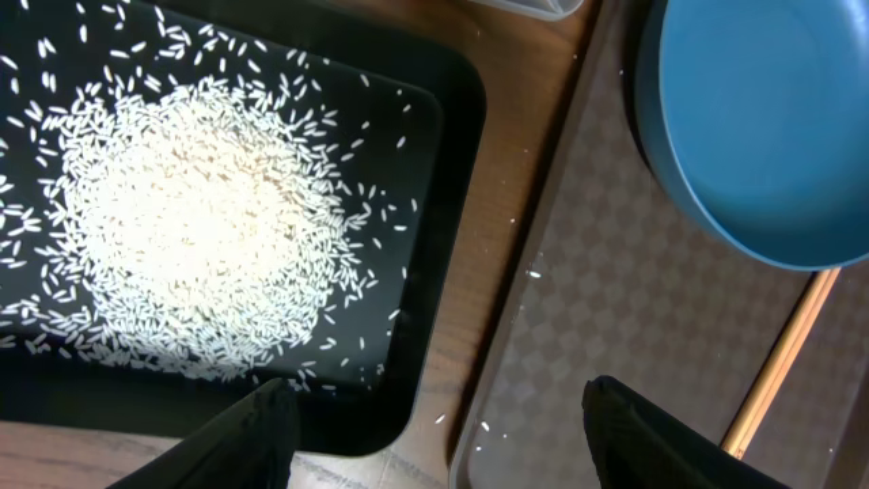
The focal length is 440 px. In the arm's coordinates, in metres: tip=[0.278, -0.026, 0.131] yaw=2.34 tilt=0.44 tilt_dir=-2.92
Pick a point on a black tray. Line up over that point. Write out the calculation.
Black tray: pixel (59, 391)
Where the gripper would land: (373, 286)
Offset right in the picture: about -0.140 m
Offset up in the picture: about -0.043 m
Picture right, in the arm's axes = (cos(yaw), sin(yaw)) = (cos(2.34), sin(2.34)) = (-0.696, 0.718)
Picture up, in the arm's axes = (-sin(yaw), cos(yaw)) = (-0.718, -0.696)
Move = offset right * picture right + offset up * picture up = -0.140 * (-0.696, 0.718) + (-0.043) * (-0.718, -0.696) = (0.128, -0.071) m
Target = tip + move = (0.278, -0.026) + (0.128, -0.071) = (0.406, -0.097) m
Distance to move = sqrt(0.128^2 + (-0.071)^2) = 0.146 m
Already lined up (within 0.02 m)? 0.146 >= 0.02, so no
